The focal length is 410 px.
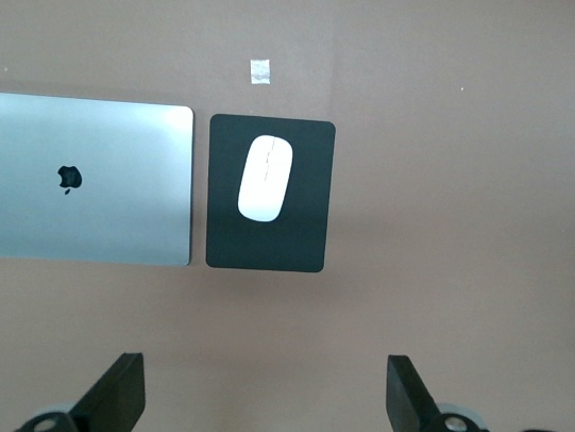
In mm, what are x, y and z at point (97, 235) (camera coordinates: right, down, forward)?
(-254, 26, 551)

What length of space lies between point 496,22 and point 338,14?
205mm

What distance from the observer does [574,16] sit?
1.701ft

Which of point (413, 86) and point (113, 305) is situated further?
point (113, 305)

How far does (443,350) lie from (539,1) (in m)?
0.494

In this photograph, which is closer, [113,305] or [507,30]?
[507,30]

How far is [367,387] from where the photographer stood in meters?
0.624

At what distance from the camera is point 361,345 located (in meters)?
0.608

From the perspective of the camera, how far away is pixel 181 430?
62.7cm

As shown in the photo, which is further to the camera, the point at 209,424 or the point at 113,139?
the point at 209,424

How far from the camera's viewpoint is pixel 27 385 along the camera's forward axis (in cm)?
60.1

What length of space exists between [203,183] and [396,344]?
0.364 metres

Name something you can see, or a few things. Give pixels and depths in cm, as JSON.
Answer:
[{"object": "closed silver laptop", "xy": [72, 179], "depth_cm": 53.2}, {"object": "white mouse", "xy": [266, 179], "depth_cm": 52.8}]

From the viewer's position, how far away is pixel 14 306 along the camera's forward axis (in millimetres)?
574

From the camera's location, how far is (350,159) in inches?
21.57

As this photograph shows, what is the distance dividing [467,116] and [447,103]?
0.032 m

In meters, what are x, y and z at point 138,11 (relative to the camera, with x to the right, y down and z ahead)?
(-0.182, -0.251, 0.499)

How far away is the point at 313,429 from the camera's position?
0.636 metres
